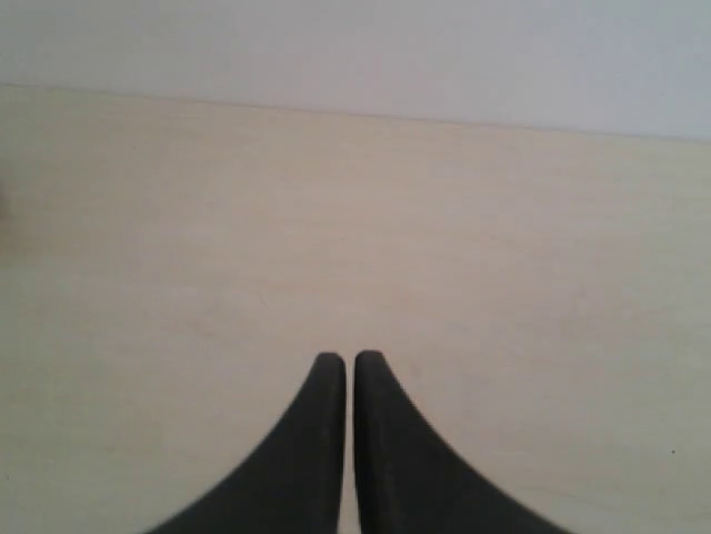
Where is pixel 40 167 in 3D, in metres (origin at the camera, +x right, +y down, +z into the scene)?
(-0.310, -0.076, 0.546)

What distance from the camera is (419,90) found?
0.645 m

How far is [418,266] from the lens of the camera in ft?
1.427

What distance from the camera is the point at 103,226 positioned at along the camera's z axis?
46.8 cm

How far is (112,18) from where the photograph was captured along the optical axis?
2.100 feet

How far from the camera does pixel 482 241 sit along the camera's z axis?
0.464 metres

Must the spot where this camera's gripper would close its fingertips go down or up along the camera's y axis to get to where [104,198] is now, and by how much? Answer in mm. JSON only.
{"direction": "up", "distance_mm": 74}

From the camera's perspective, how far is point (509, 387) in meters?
0.340

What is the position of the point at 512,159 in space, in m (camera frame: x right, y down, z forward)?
(0.170, -0.091, 0.589)

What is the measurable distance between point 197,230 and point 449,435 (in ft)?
0.886

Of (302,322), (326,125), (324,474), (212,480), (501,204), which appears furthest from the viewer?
(326,125)

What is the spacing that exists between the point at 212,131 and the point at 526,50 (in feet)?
1.177

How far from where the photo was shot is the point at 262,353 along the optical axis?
357mm

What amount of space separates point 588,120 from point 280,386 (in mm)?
496

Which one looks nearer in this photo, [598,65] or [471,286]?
[471,286]

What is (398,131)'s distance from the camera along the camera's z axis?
2.103ft

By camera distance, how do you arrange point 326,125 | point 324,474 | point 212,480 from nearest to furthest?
point 324,474 < point 212,480 < point 326,125

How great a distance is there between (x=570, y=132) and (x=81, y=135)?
1.822 feet

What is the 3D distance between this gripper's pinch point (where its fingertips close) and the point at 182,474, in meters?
0.210

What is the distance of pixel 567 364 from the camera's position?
0.357m

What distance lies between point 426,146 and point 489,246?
0.190 m

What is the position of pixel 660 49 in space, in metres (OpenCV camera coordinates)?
(0.323, -0.205, 0.583)

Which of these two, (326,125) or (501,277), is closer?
(501,277)

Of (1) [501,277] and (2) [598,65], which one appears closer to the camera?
(1) [501,277]

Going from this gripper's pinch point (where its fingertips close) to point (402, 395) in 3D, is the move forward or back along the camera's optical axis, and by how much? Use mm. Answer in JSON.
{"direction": "back", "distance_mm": 26}

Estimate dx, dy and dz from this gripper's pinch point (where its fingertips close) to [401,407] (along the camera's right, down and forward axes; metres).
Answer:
(0.008, -0.005, -0.029)

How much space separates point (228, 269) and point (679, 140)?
21.21 inches
